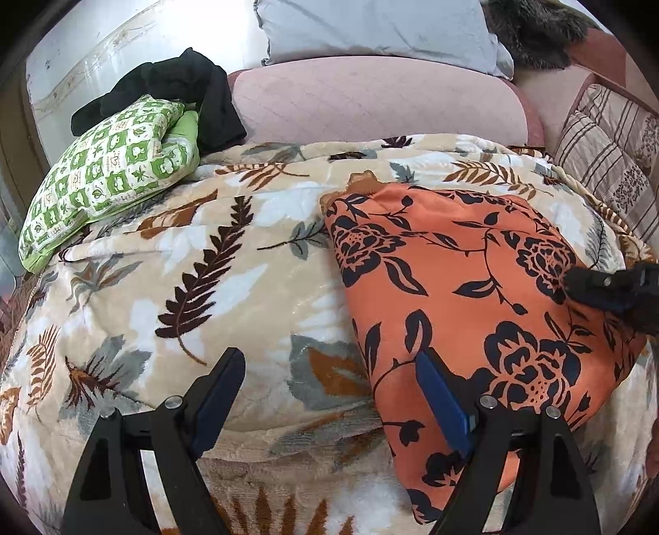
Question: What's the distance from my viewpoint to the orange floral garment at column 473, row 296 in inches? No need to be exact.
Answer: 5

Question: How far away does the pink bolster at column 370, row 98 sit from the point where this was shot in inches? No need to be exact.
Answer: 14

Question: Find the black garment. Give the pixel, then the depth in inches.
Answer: column 193, row 95, 14 inches

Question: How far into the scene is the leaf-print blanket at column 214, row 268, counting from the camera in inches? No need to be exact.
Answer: 10

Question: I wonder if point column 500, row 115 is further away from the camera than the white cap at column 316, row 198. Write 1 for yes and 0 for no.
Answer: Not in view

